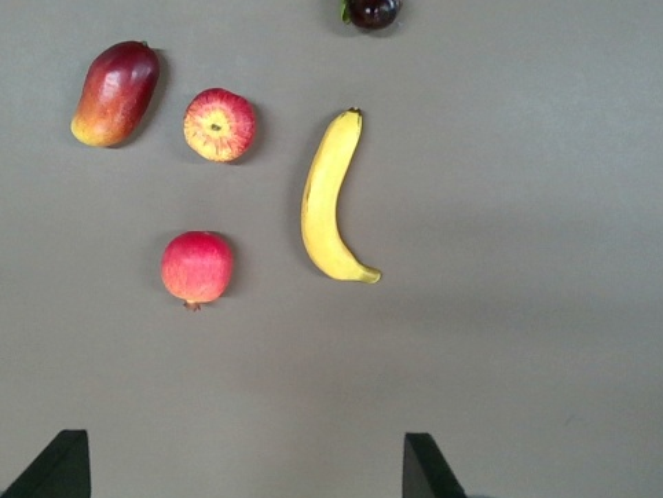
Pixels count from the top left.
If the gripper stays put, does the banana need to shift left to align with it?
yes
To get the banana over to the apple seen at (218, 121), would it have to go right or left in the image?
left
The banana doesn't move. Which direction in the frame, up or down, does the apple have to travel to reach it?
down
